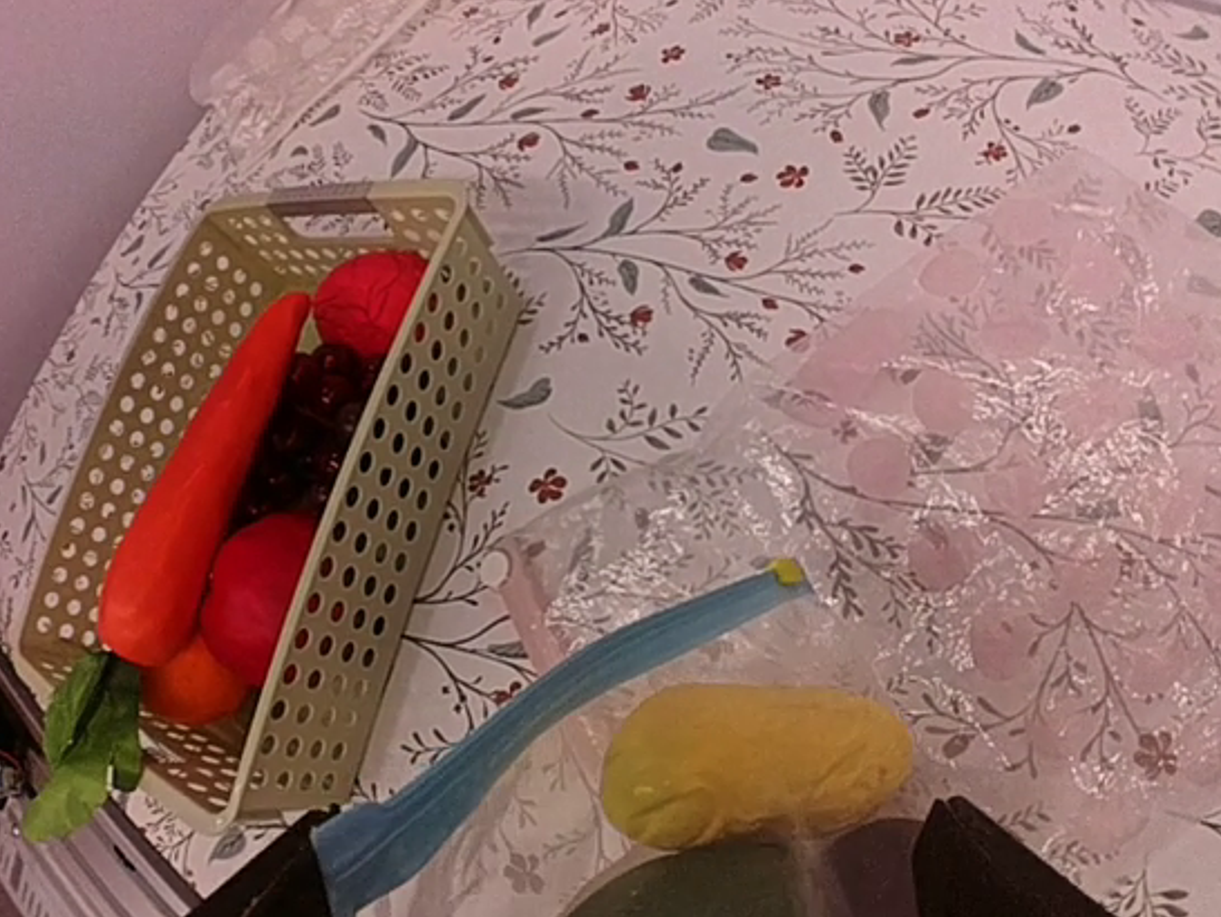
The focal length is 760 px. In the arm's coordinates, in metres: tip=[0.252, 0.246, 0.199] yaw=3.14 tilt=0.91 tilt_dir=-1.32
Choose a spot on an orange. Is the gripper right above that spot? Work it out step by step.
Orange: pixel (191, 689)
Where the gripper would land: (796, 804)
Offset right in the picture ≈ -0.250 m
Offset up in the picture ≈ 0.043 m
Picture right, in the arm's axes = (cos(yaw), sin(yaw)) = (cos(3.14), sin(3.14)) = (-1.000, 0.002)
Picture up, in the arm's axes = (-sin(yaw), cos(yaw)) = (-0.002, -1.000)
Move = offset right × picture right + offset up × picture up = -0.250 × (-1.000, 0.002) + 0.043 × (-0.002, -1.000) = (0.250, -0.043) m
Goal = tip + move = (0.252, 0.246) + (0.250, -0.043) = (0.502, 0.203) m
Length of the move = √(0.250² + (-0.043)²) = 0.254 m
Lined up (within 0.02 m)? 0.254 ≥ 0.02, so no
